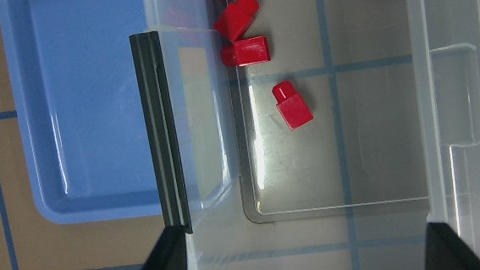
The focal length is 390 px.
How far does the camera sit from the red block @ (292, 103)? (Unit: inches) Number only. 18.5
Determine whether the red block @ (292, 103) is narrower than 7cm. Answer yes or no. Yes
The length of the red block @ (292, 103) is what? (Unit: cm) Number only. 5.7
